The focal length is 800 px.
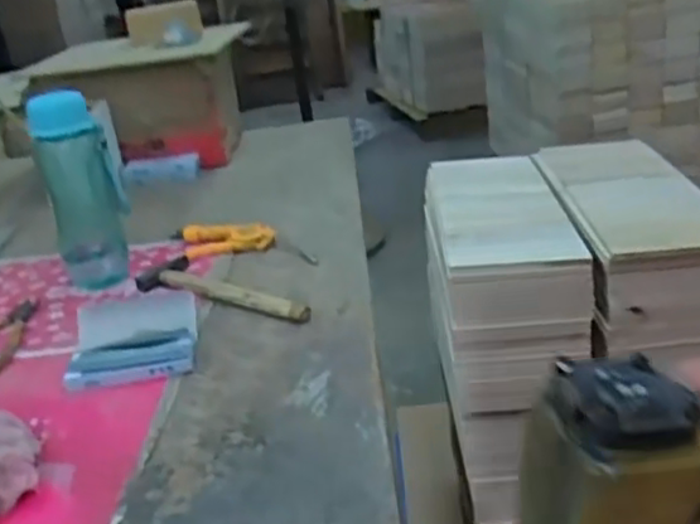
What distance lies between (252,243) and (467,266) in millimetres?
523

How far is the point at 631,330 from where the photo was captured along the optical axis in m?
0.58

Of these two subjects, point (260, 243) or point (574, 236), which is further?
point (260, 243)

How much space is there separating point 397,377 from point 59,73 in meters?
1.09

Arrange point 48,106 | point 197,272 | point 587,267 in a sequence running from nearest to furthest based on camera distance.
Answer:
point 587,267 → point 48,106 → point 197,272

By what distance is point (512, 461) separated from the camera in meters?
0.63

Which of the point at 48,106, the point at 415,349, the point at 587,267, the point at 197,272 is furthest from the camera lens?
the point at 415,349

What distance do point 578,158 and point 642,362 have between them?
17.49 inches

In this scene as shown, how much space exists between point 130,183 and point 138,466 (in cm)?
73.8

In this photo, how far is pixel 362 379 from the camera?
2.358ft

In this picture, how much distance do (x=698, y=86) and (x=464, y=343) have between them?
6.577 feet

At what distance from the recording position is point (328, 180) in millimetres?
1219

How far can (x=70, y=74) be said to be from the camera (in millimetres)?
1345

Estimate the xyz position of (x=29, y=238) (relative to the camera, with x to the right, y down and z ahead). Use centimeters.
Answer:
(-48.9, -3.6, 122.1)

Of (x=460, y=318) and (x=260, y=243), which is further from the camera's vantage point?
(x=260, y=243)

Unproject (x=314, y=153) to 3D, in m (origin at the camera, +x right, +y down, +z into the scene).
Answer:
(-0.058, -0.179, 1.308)

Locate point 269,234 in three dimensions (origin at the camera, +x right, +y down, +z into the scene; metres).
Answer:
(-0.106, -0.036, 1.048)

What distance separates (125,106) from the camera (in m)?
1.33

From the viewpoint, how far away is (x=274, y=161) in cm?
136.3

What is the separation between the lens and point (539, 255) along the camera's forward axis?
574 mm

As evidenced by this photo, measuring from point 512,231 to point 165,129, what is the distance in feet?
2.85

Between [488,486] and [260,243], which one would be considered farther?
[260,243]

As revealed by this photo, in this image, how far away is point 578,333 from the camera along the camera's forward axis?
58.7cm
